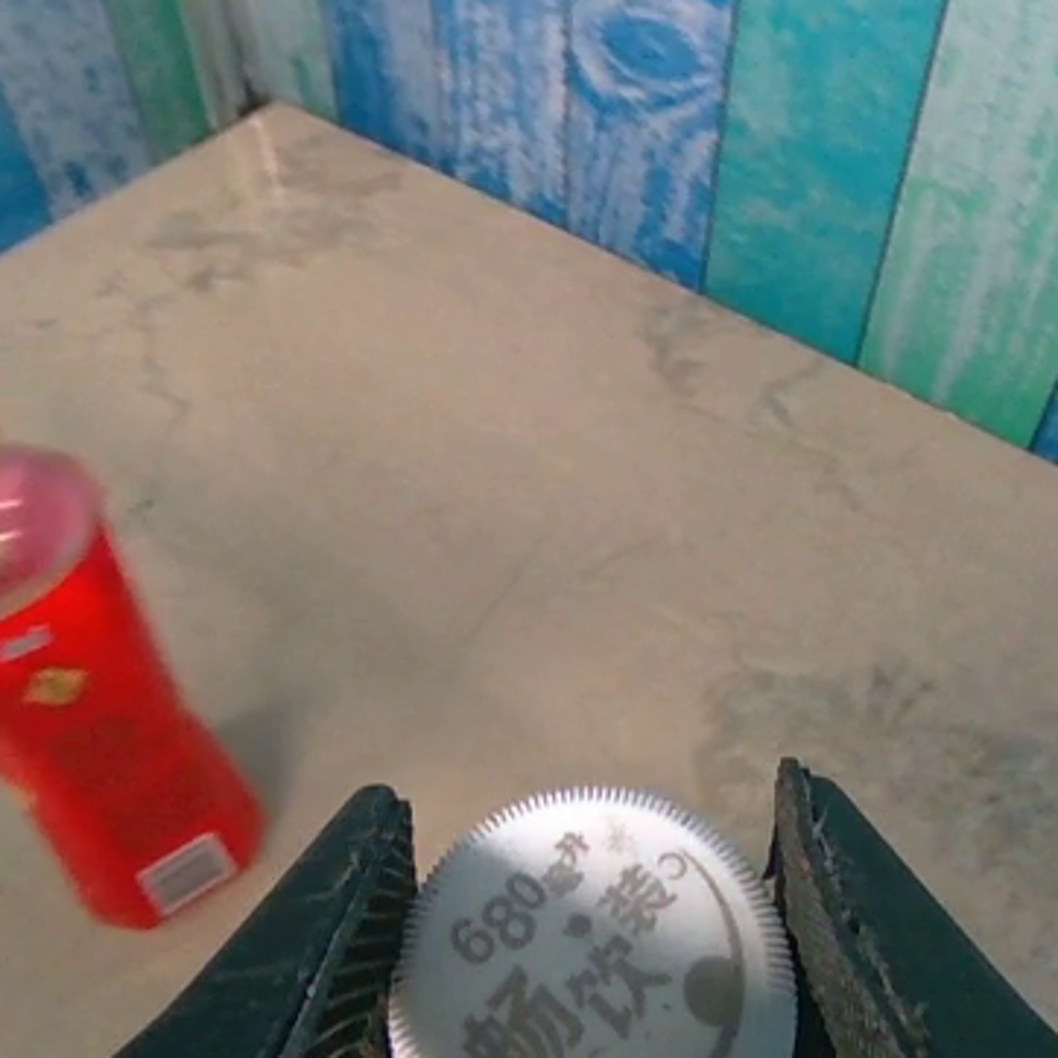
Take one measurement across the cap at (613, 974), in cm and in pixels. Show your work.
Real span ≈ 2.7 cm
Edges: (398, 974), (793, 974)
Apparent span = 793 − 398 = 395 px
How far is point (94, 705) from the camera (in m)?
0.29
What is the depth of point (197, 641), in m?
0.46
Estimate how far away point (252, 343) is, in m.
0.58
